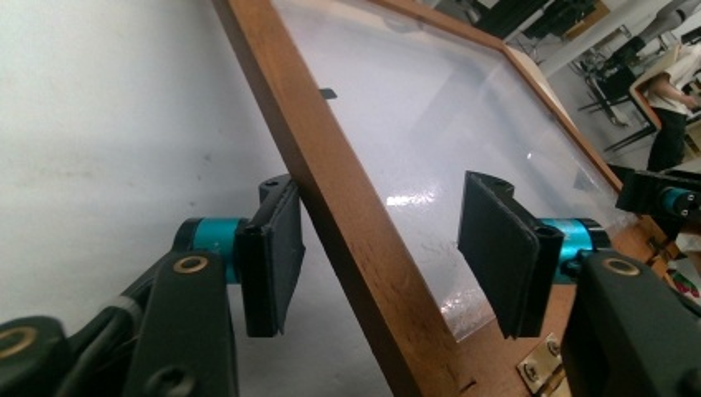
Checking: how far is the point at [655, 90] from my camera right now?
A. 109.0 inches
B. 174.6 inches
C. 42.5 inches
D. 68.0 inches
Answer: A. 109.0 inches
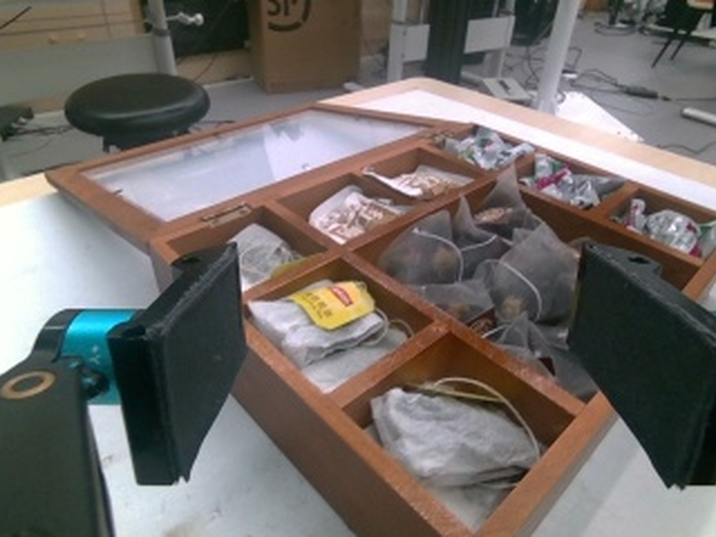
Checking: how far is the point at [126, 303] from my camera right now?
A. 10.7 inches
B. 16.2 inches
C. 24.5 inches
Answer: A. 10.7 inches
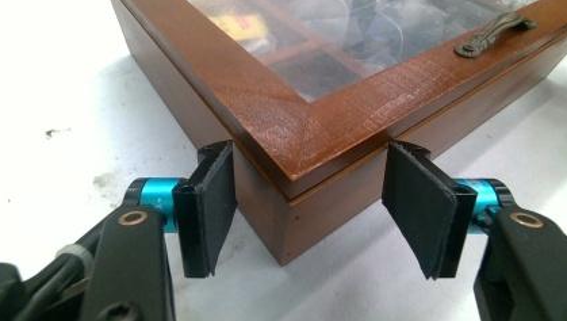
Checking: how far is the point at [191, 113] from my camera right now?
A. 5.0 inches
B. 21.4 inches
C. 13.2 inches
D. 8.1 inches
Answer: A. 5.0 inches
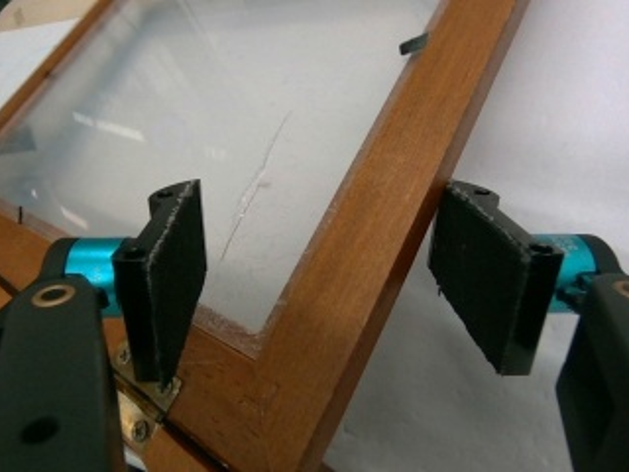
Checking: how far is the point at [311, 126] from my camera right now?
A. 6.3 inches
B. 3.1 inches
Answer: A. 6.3 inches
